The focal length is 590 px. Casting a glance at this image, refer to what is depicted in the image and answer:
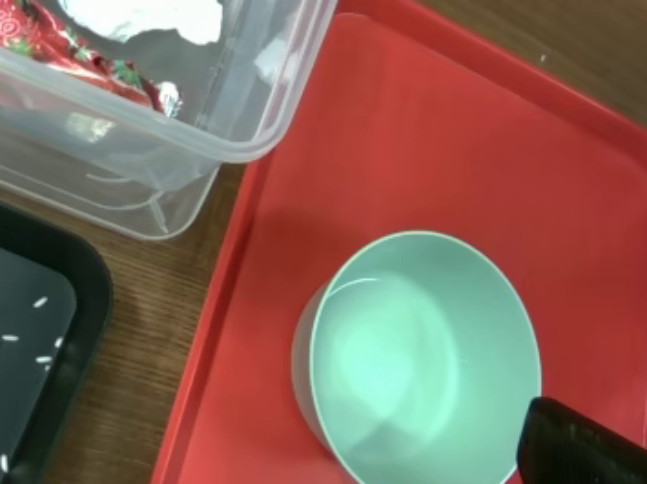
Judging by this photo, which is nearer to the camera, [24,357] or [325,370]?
[24,357]

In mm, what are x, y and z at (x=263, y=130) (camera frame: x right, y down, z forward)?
(-20, -36, 187)

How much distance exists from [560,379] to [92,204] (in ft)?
0.920

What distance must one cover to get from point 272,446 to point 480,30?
287 mm

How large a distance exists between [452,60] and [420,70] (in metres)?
0.027

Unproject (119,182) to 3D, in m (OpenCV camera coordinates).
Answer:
(-0.094, -0.027, 0.262)

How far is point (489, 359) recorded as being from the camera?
31.1 cm

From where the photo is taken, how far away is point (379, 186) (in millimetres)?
331

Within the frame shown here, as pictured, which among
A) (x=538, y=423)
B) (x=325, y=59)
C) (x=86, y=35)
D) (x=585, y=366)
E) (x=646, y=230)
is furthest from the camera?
(x=646, y=230)

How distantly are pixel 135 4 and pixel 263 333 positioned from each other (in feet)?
0.549

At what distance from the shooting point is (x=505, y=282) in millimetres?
296

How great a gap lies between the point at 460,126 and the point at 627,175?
0.452 feet

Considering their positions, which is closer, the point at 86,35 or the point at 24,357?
the point at 24,357

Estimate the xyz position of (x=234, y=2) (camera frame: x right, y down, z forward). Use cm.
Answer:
(-4.7, -12.5, 30.0)

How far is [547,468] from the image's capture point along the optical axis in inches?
3.72

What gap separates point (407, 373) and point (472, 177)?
4.93 inches

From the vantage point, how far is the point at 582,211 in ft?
1.309

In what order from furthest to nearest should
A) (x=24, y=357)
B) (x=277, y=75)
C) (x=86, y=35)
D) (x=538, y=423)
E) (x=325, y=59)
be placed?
(x=325, y=59) > (x=86, y=35) > (x=24, y=357) > (x=277, y=75) > (x=538, y=423)

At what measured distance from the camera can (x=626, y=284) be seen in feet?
1.329

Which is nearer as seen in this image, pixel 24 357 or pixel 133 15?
pixel 24 357

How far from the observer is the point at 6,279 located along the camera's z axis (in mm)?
234

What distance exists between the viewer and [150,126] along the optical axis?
17.4cm

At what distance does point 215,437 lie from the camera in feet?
0.873
